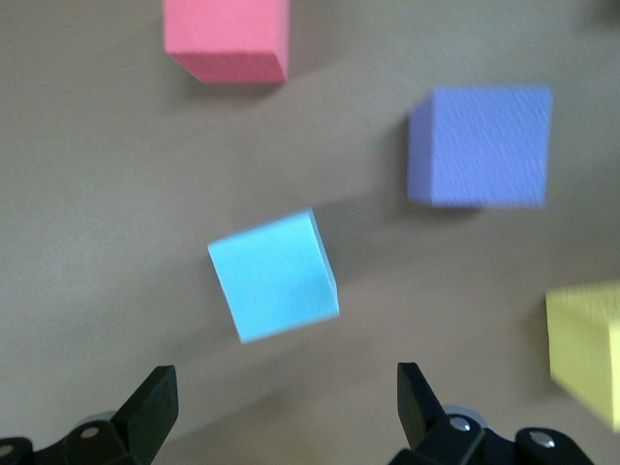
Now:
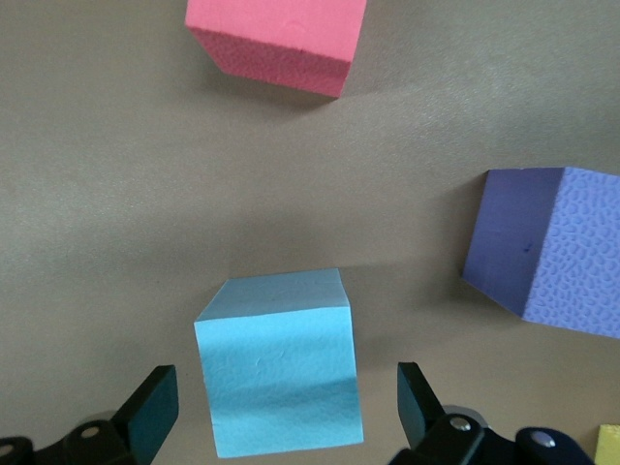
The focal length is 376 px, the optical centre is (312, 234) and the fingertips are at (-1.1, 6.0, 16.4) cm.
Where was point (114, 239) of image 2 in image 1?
[147, 219]
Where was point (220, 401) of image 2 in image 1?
[235, 300]
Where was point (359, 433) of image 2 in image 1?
[336, 309]
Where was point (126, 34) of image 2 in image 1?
[129, 70]
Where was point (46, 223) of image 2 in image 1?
[98, 216]
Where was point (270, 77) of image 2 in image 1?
[233, 77]
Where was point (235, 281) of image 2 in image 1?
[238, 229]
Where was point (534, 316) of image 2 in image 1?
[438, 195]
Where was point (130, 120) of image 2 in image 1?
[143, 130]
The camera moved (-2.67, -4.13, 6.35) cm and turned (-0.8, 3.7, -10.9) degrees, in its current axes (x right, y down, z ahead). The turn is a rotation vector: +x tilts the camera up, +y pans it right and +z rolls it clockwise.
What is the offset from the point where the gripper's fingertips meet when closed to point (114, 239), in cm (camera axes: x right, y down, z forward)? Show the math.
In image 1: (147, 219)
Lens distortion: small
Corrected for the turn = (147, 219) rotated by (0.8, -3.7, 10.9) degrees = (124, 179)
Disparity in y = 179 − 239 = -60 px
Pixels from centre = 179 − 234 = -55 px
Depth = (focal length × move down − pixels from centre × move ahead) ÷ disparity = (376 × (-4.13) − (-55) × 6.35) ÷ (-60) = (-1552.88 − (-349.25)) ÷ (-60) = -1203.63 ÷ (-60) = 20.1 cm
Right of the camera = (x − centre x) × depth ÷ focal length = (114 − 312) × 20.1 ÷ 376 = -10.6 cm
Down from the camera = (y − centre y) × depth ÷ focal length = (239 − 234) × 20.1 ÷ 376 = 0.3 cm
Offset = (right, down, depth) − fingertips = (-10.6, 0.3, 20.1) − (-1.1, 6.0, 16.4) = (-9.5, -5.7, 3.7) cm
Would closing now pinch that exact spot? no
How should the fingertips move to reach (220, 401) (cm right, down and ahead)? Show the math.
In image 1: (235, 300)
Lens distortion: small
Corrected for the turn = (235, 300) rotated by (0.8, -3.7, 10.9) degrees = (199, 277)
Disparity in y = 277 − 401 = -124 px
Pixels from centre = 277 − 234 = 43 px
Depth = (focal length × move down − pixels from centre × move ahead) ÷ disparity = (376 × (-4.13) − 43 × 6.35) ÷ (-124) = (-1552.88 − 273.05) ÷ (-124) = -1825.93 ÷ (-124) = 14.7 cm
Right of the camera = (x − centre x) × depth ÷ focal length = (220 − 312) × 14.7 ÷ 376 = -3.6 cm
Down from the camera = (y − centre y) × depth ÷ focal length = (401 − 234) × 14.7 ÷ 376 = 6.5 cm
Offset = (right, down, depth) − fingertips = (-3.6, 6.5, 14.7) − (-1.1, 6.0, 16.4) = (-2.5, 0.5, -1.7) cm
Would closing now pinch that exact spot? maybe
